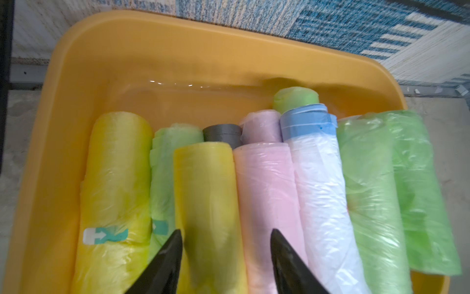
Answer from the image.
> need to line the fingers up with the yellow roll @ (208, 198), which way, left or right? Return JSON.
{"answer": "left"}
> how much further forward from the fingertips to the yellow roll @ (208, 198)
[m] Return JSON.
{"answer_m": 0.009}
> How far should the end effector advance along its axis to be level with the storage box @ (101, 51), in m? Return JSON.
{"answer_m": 0.085}
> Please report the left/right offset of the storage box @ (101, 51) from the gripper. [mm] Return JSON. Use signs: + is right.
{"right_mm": -100}
